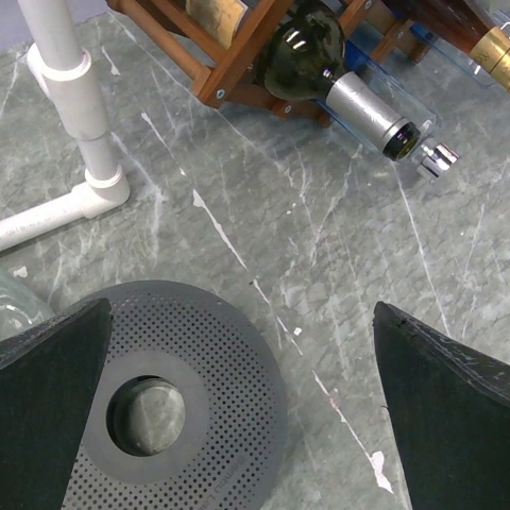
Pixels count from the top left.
(1) Is the dark grey perforated disc in the direction the gripper goes when it moves left in the camera image?
Solution: Yes
(2) Suppose a coordinate system puts the silver cap near 440,156 at a higher x than the dark grey perforated disc. Toward which image side, left or right, does x increase?
Solution: Right
(3) Would a sideways shift to the camera's right take the gripper toward or away from the silver cap near 440,156?
Solution: Toward
